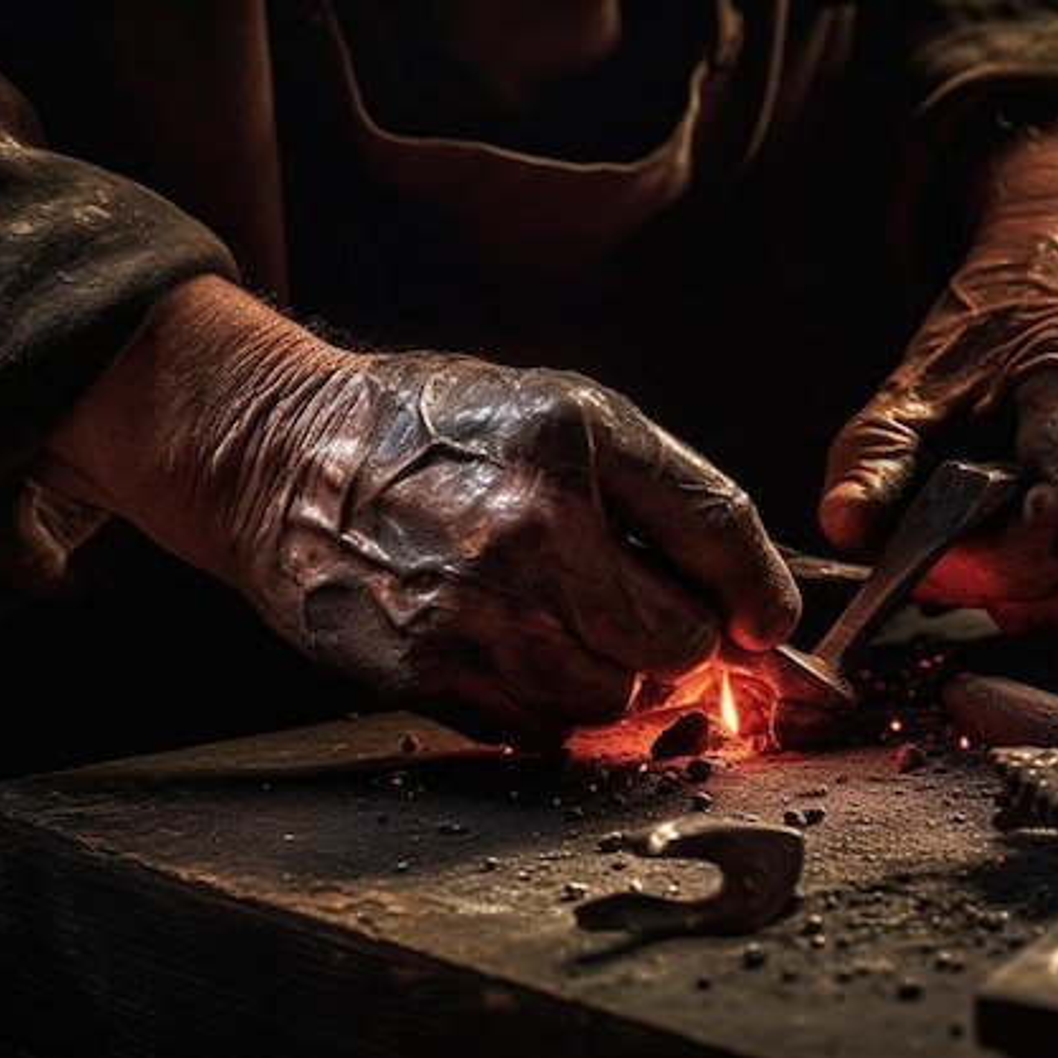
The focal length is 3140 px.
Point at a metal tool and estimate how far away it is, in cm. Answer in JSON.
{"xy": [879, 597], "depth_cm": 73.0}
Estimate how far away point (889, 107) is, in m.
0.912
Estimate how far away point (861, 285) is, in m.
0.925
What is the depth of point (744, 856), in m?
0.584
